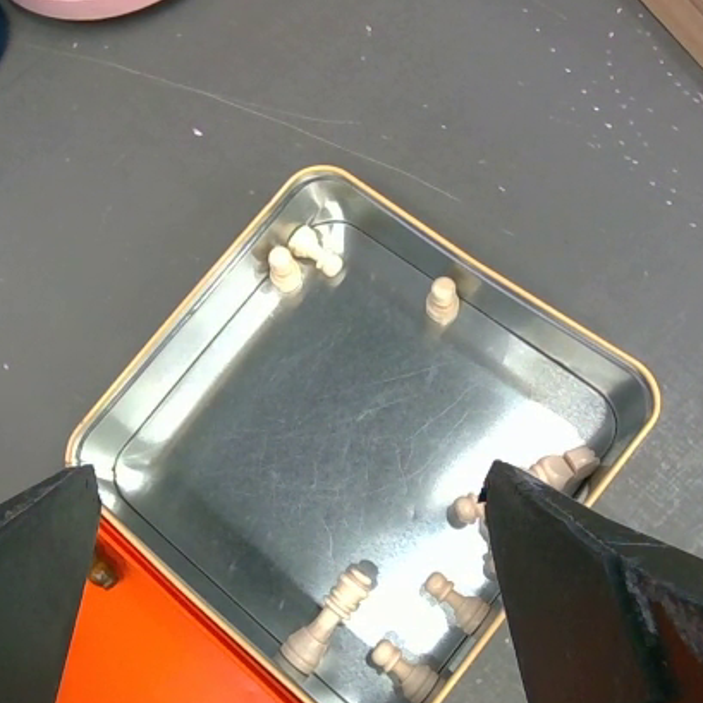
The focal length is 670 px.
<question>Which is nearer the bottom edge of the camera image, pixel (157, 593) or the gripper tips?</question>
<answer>pixel (157, 593)</answer>
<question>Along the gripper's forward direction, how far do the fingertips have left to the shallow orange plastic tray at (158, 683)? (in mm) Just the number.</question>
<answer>15</answer>
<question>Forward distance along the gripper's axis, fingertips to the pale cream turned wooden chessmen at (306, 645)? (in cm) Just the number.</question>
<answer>2.1</answer>
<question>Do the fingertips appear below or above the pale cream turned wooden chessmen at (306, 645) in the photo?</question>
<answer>above</answer>
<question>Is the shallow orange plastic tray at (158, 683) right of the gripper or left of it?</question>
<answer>left</answer>
